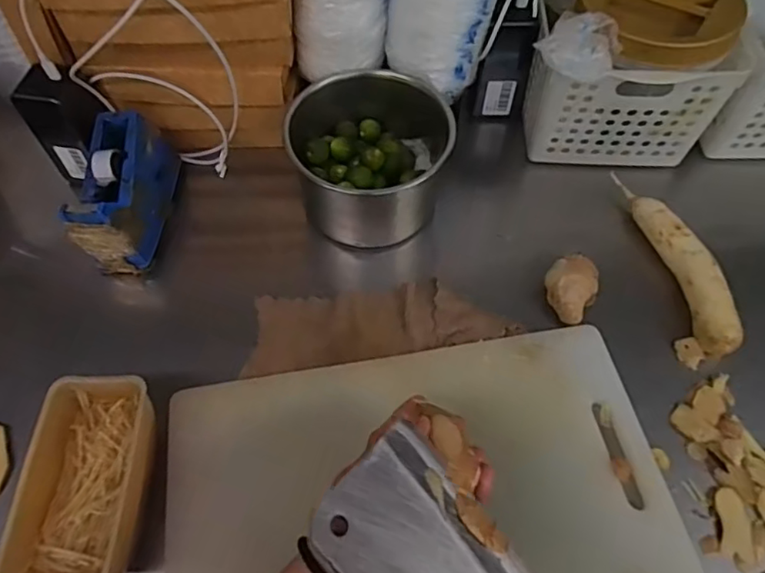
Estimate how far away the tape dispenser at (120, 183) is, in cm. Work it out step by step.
Edges: (150, 125), (96, 262)
True size ≈ 14.5 cm
Size in the image = √((150 − 96)² + (262 − 125)²) = 147 px
Focal length ≈ 580 px
Depth = focal length × true size / size in the image = 580 × 14.5 / 147 = 57.2 cm
